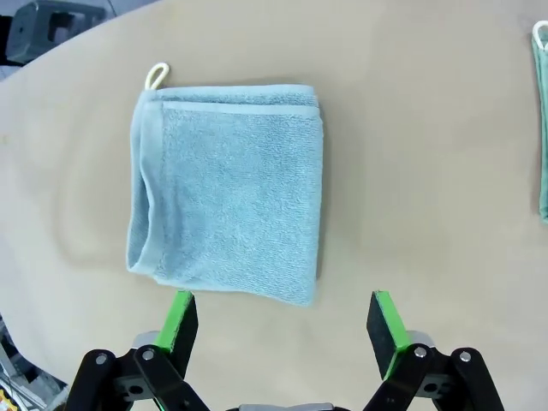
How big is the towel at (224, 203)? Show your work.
Actual span ≈ 18.7 cm
Edges: (222, 290), (228, 86)
Span in pixels = √((228 − 222)² + (290 − 86)²) = 204 px
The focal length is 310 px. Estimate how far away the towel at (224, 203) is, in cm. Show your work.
Depth = focal length × actual span ÷ span in pixels = 310 × 18.7 ÷ 204 = 28.4 cm
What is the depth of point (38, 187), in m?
0.349
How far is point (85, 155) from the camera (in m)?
0.312
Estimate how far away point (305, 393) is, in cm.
32.7
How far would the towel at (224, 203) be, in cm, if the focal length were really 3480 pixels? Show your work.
Depth = focal length × actual span ÷ span in pixels = 3480 × 18.7 ÷ 204 = 319.0 cm
